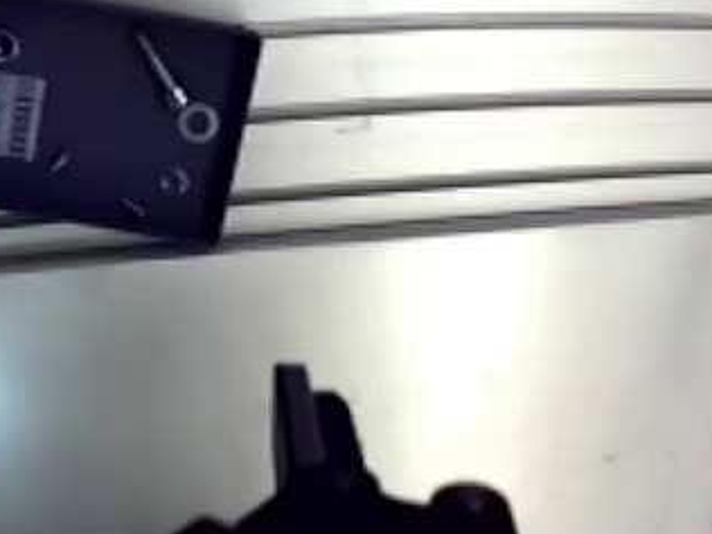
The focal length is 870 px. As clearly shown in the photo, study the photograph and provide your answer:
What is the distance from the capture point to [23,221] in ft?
1.639

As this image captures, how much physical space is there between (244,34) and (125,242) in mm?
148

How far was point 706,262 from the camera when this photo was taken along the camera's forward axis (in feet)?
1.914

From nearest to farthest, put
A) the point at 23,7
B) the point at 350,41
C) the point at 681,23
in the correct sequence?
the point at 23,7 → the point at 350,41 → the point at 681,23

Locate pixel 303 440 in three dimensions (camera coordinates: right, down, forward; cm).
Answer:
(-0.8, 2.8, 13.7)

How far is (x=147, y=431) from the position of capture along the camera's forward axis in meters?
0.553

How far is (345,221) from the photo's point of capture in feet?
1.760

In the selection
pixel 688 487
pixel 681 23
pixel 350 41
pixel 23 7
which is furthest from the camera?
pixel 688 487

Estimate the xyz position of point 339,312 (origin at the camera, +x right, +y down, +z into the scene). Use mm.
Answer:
(-11, 28, 547)

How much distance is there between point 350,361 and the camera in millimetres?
562

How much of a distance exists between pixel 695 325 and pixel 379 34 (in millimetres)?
313

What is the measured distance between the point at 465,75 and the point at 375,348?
18.3 centimetres

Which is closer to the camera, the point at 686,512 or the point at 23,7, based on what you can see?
the point at 23,7

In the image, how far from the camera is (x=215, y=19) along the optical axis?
47.5 cm

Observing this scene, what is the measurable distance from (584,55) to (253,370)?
0.960ft

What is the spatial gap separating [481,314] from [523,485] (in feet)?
0.494

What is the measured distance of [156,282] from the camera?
0.516 m

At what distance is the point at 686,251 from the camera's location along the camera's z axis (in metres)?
0.576

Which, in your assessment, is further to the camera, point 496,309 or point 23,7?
point 496,309

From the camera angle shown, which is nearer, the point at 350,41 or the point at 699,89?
the point at 350,41

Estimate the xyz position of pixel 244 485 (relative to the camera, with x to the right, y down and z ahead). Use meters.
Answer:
(-0.075, 0.151, 0.582)

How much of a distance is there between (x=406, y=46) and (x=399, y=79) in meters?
0.021

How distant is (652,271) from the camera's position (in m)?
0.578
